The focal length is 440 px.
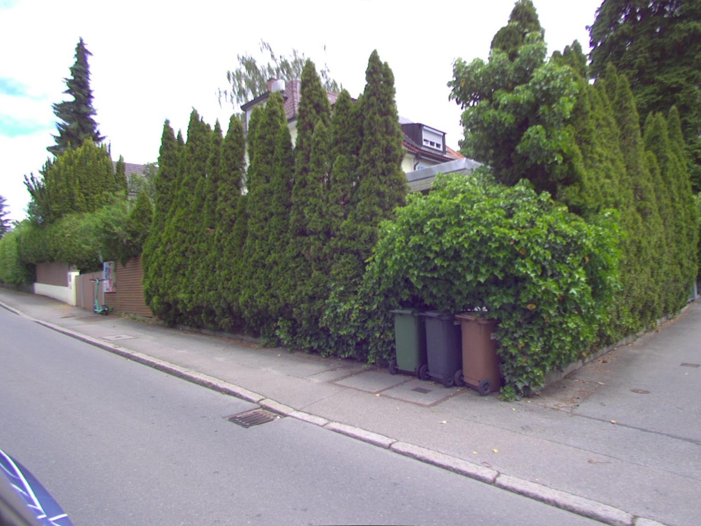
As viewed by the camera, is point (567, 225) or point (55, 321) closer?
point (567, 225)

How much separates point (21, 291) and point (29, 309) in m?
14.5

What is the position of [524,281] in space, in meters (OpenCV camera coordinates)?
(1.94, 0.20, 4.78)

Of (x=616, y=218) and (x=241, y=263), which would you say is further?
(x=241, y=263)

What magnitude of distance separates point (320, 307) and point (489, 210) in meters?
3.24

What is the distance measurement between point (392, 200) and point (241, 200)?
3750 millimetres

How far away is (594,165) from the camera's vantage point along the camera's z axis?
5.61 meters

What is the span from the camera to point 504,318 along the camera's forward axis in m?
5.00

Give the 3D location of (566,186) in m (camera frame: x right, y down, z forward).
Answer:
(2.71, -0.94, 5.36)

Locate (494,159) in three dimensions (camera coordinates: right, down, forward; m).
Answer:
(1.96, -1.37, 5.86)

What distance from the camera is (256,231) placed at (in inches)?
323

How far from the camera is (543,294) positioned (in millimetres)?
4615

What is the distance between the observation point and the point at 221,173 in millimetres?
10105

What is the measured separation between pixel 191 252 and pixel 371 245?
18.3ft

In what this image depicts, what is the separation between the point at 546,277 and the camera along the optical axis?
15.1 ft

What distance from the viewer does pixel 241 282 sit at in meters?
8.66

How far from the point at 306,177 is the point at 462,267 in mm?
3543

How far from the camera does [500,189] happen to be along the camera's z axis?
501 centimetres

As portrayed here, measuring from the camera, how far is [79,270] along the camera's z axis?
1900 centimetres

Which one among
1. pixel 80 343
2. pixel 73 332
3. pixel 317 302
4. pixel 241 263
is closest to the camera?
pixel 317 302

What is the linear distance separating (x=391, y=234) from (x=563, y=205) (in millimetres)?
2058

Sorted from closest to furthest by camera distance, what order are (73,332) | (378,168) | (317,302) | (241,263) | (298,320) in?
(378,168)
(317,302)
(298,320)
(241,263)
(73,332)

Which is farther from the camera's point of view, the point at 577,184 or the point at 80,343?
the point at 80,343
